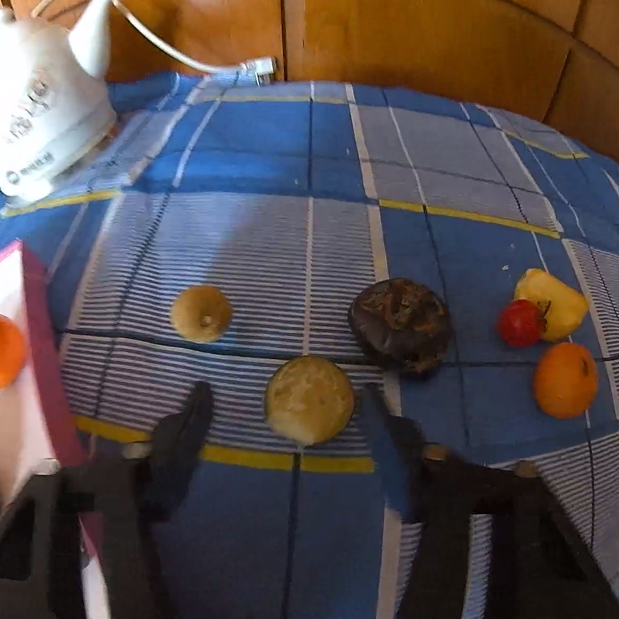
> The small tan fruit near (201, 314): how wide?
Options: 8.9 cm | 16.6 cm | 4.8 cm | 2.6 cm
2.6 cm
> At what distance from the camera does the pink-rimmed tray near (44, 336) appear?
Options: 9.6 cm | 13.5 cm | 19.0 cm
13.5 cm
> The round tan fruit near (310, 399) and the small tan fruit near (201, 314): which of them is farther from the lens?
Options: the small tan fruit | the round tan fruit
the small tan fruit
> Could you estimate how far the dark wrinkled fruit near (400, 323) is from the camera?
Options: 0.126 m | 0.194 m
0.126 m
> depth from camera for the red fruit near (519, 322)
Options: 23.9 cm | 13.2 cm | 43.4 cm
13.2 cm
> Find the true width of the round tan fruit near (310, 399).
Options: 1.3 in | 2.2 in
1.3 in
